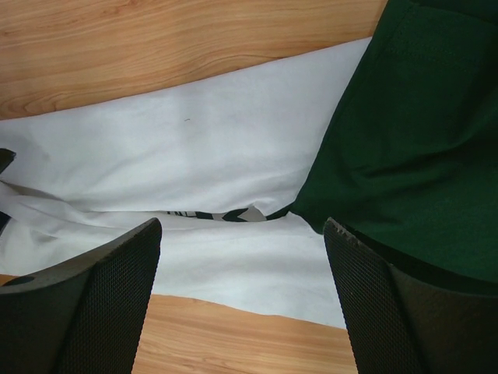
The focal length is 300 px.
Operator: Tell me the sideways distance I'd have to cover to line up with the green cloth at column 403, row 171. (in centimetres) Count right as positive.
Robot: 10.7
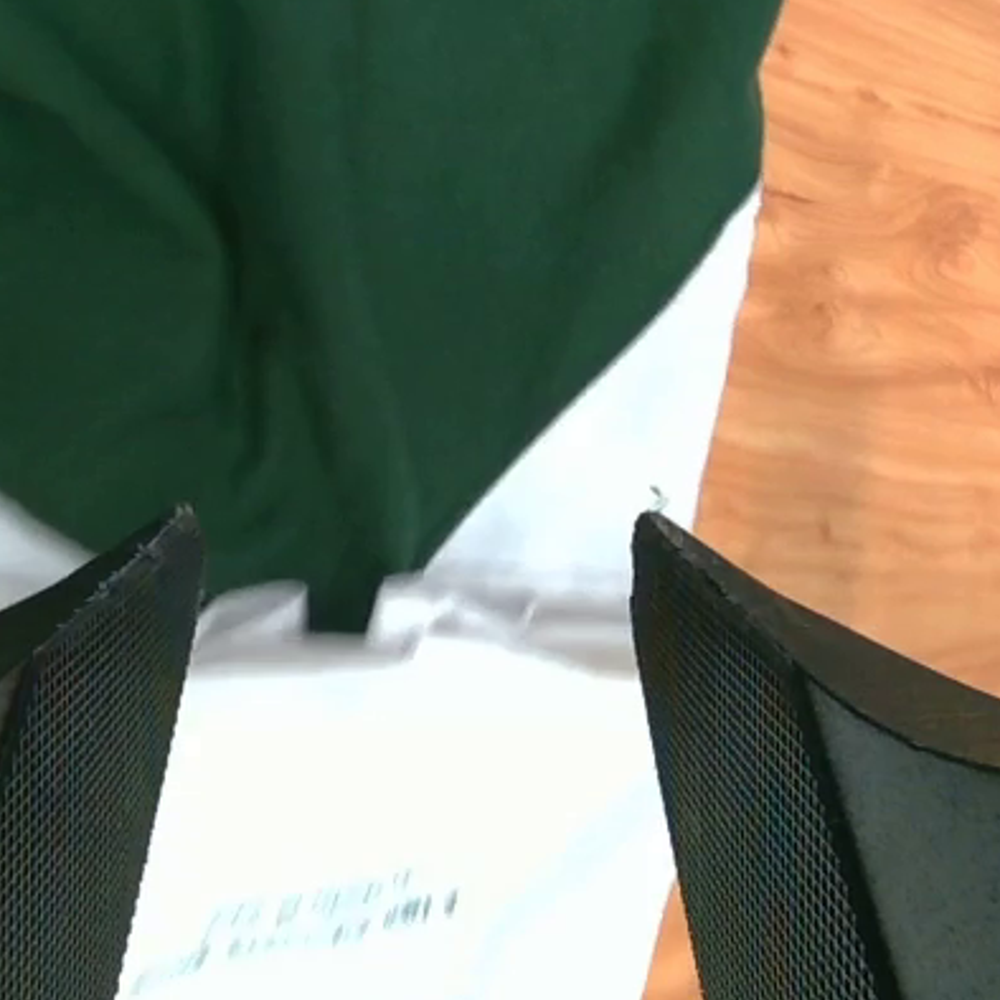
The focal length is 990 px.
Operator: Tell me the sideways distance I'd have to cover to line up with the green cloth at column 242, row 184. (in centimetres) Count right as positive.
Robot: -3.9
